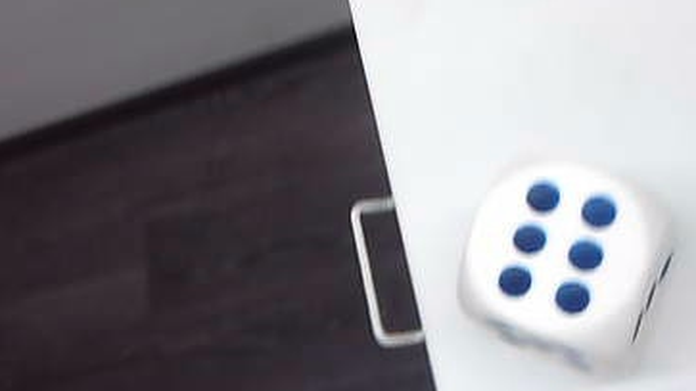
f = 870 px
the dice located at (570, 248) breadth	8.2 cm.
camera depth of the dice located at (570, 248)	37.8 cm.
